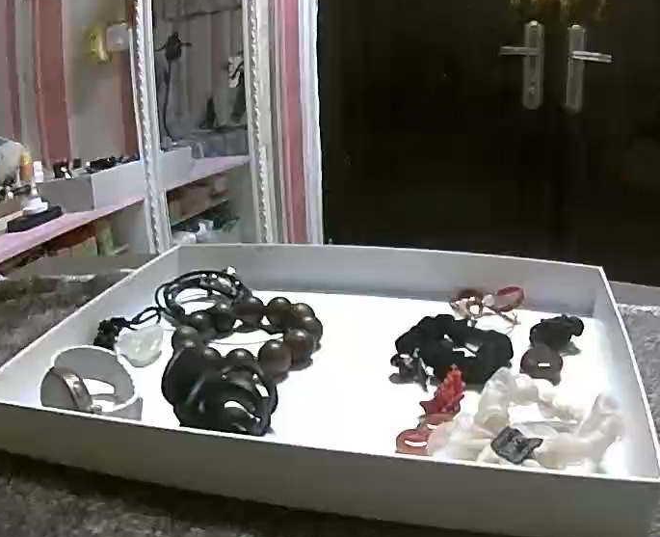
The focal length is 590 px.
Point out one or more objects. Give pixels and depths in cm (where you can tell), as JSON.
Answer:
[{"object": "shallow white tray", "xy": [324, 479], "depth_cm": 21.3}, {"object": "white bangle", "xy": [92, 388]}, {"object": "brown bead bracelet", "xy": [266, 335]}]

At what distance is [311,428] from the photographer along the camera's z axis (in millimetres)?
279

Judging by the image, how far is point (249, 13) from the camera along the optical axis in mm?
1540

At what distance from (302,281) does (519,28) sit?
1.516 meters

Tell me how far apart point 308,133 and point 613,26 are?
99.1 centimetres

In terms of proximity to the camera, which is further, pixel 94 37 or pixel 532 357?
pixel 94 37

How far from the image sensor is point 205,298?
1.508 feet

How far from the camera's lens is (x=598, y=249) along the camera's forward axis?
175.1cm

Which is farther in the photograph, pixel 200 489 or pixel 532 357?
pixel 532 357

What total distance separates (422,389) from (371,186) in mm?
1682

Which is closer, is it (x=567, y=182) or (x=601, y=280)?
(x=601, y=280)

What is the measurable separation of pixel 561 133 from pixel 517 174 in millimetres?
191

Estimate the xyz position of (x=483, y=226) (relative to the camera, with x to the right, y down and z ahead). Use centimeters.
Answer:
(48.3, -14.5, 186.6)

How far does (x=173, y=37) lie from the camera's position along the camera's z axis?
5.767 feet

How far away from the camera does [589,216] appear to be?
5.681 feet

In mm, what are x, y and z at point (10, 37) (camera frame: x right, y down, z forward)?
(-1184, -914, 1852)

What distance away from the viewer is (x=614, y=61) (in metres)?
1.572

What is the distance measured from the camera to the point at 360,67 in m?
1.846
